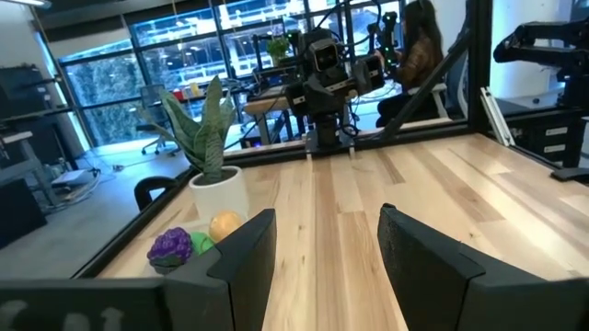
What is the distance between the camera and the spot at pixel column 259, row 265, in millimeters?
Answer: Approx. 79 mm
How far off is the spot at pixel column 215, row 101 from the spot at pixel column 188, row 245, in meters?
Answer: Approx. 0.219 m
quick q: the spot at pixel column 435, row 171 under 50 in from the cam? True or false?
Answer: True
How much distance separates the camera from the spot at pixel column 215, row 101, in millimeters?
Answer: Approx. 455 mm
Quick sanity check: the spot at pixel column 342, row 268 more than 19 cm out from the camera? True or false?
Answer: True
